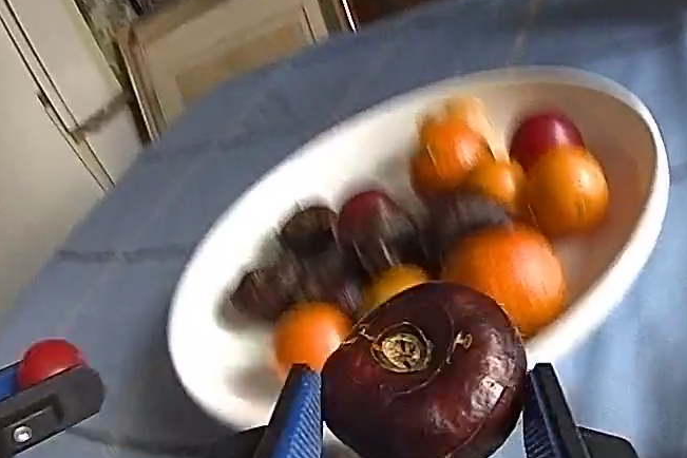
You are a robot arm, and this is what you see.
Operator: If this photo were rotated 180 degrees, which side would the large orange at <564, 182> be on, right or left?
Robot: left
Operator: Suppose a laser rangefinder on the camera measures both. Which reflection returns later, the small red fruit at <546, 130> or the red cherry tomato at <48, 358>?
Robot: the small red fruit
Operator: Does the part of the white plate at <223, 354> lie within pixel columns width / 2 to width?
Robot: no
Operator: If a printed copy of the photo were rotated by 180 degrees once, where would the red cherry tomato at <48, 358> be, left or right?
Robot: right
Operator: If you ran np.flipud on the photo, which side would the red cherry tomato at <48, 358> appear on, left or right?
Robot: left
